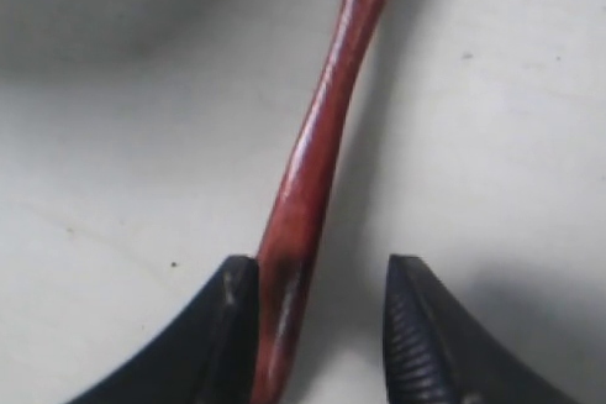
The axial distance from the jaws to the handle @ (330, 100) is nineteen millimetres.
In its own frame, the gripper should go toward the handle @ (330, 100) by one millimetre right and thirty-five millimetres up.
